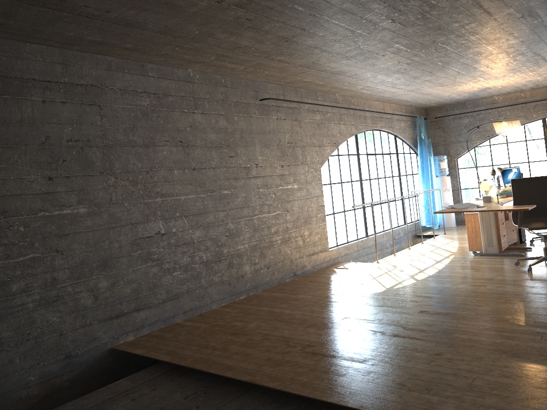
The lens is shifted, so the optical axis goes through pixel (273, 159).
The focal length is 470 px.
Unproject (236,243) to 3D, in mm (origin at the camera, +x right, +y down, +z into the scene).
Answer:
(-408, 937, 5261)

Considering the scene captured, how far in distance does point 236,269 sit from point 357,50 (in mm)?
2696

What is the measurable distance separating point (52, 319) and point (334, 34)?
3316mm

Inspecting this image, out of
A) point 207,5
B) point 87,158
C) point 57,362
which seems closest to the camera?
point 207,5

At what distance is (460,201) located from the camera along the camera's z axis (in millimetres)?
9780

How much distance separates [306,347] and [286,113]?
11.2 feet

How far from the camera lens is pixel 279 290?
545cm

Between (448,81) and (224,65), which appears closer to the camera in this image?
(224,65)

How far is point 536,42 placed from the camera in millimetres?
5302

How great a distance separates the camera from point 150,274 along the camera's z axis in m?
4.34

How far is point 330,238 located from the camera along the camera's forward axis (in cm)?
2111

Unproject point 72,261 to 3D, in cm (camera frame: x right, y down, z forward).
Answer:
(-161, 82, 378)

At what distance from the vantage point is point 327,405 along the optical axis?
8.95 feet

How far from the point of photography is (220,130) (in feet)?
17.2

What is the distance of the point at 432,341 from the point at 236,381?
55.4 inches

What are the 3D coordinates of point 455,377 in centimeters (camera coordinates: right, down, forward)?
(106, 128, 275)

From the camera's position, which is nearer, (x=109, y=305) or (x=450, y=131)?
(x=109, y=305)

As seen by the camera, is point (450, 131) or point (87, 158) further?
point (450, 131)

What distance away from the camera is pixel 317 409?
2694mm

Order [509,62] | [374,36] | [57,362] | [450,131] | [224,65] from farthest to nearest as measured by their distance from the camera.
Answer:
[450,131] → [509,62] → [224,65] → [374,36] → [57,362]

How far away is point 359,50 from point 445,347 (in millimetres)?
2949

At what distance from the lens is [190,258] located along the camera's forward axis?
15.5 ft

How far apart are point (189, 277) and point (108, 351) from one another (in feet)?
3.36
